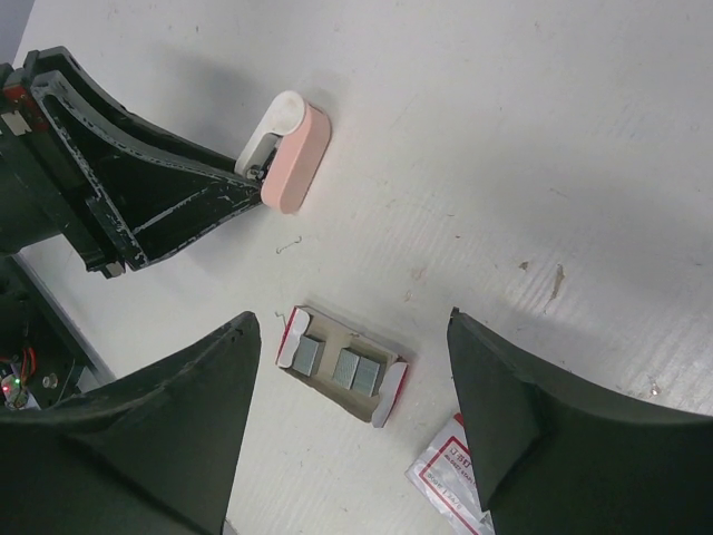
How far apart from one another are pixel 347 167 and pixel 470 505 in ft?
0.610

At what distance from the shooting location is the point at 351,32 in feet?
0.861

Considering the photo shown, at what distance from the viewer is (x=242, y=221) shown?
29.3cm

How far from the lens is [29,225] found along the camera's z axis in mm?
210

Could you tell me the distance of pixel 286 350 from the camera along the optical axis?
10.14 inches

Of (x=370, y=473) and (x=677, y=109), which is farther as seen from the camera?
(x=370, y=473)

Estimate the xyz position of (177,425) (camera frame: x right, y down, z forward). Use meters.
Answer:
(-0.034, 0.029, 0.082)

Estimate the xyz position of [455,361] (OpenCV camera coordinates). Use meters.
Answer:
(0.032, 0.030, 0.141)

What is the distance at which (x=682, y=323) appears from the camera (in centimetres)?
17.2

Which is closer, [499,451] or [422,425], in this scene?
[499,451]

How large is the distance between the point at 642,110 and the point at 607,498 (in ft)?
0.597

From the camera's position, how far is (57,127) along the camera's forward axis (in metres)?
0.189

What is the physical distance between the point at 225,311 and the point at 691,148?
267mm

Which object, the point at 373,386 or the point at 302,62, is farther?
the point at 302,62

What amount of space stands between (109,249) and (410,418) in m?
0.182

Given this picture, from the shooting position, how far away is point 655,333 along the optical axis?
0.176m

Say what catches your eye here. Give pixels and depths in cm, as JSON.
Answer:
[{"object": "inner tray", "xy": [332, 392], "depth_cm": 24.4}, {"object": "white box", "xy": [448, 477], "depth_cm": 19.7}]

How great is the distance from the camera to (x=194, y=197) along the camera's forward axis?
24.6cm
